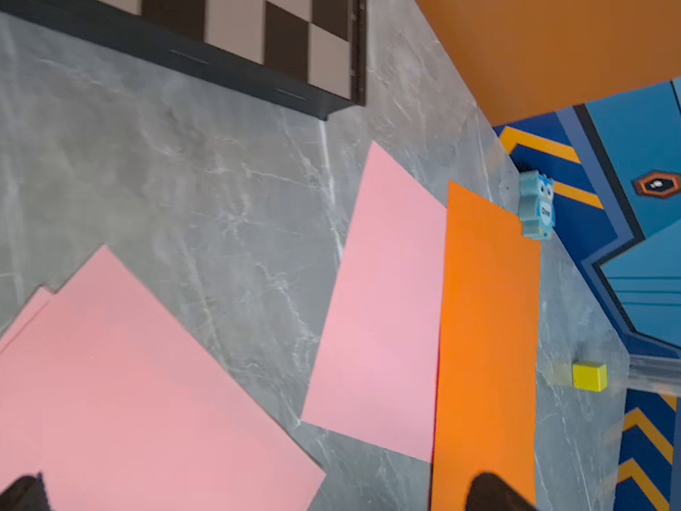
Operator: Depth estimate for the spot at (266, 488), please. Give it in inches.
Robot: About 10.8 inches.
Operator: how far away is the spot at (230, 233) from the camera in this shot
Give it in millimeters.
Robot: It's 262 millimeters away.
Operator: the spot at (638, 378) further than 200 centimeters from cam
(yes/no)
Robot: No.
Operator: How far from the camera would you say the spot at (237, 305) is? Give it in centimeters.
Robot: Depth: 26.5 centimeters.
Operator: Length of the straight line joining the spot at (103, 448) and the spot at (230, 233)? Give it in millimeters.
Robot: I get 129 millimeters.
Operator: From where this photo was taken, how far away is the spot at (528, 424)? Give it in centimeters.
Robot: I'd say 55.5 centimeters.
